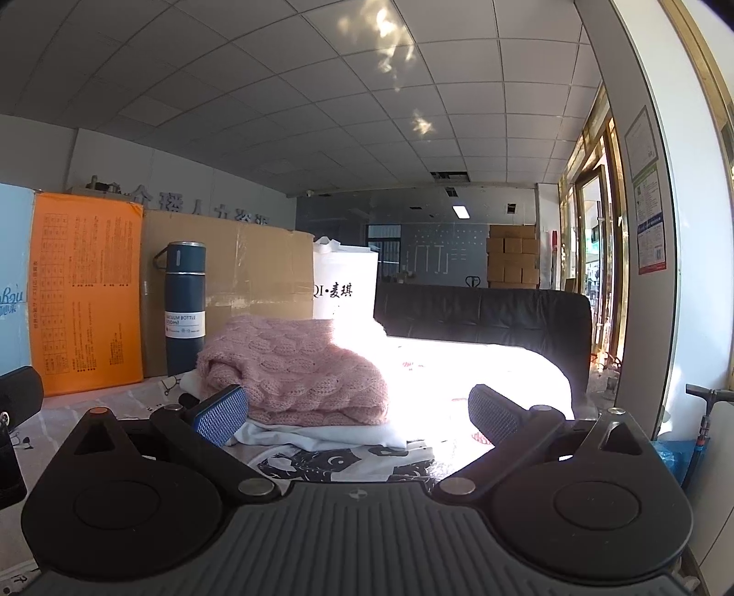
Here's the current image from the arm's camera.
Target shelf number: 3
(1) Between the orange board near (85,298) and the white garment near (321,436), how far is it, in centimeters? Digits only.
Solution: 38.8
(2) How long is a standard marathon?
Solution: A standard marathon is about 42.2 kilometres long.
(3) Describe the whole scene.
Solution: A black gripper with two open jaws is in front of a surface holding a pink knitted item and white fabric. Behind them are a dark blue bottle, an orange panel, a cardboard box and a white bag. Further back are a black leather-like seat back, stacked boxes and a tiled ceiling, with sunlight coming in.
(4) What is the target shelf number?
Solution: The target shelf number is 3.
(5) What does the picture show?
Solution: A two-jawed gripper faces a pile of folded fabric, including a pink knit, in a bright indoor room.
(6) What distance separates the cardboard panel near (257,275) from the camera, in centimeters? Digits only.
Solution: 66.2
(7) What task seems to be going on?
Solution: The gripper seems to be handling or sorting folded clothes.
